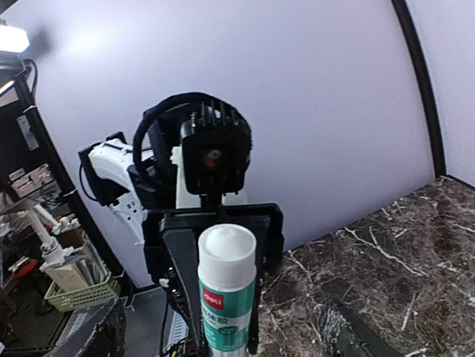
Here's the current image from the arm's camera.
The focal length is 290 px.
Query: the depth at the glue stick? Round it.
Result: 0.11 m
